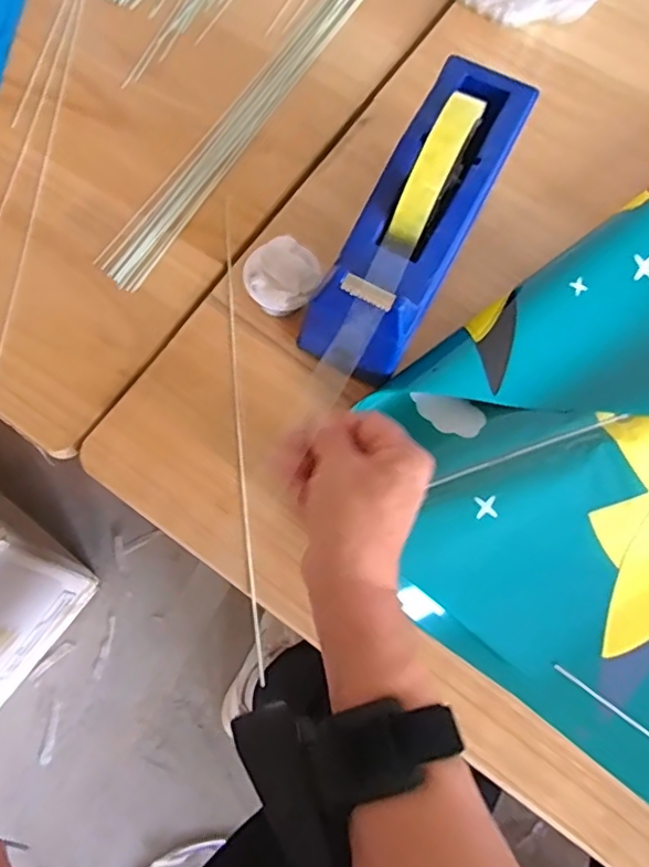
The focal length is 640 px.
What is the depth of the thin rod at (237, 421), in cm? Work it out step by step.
Opposite edges: (225, 238), (262, 684)
True size: about 31.4 cm
Size in pixels = sqrt((262 - 225)^2 + (684 - 238)^2) = 448 px
Depth = focal length * true size / size in pixels = 640 * 31.4 / 448 = 44.9 cm
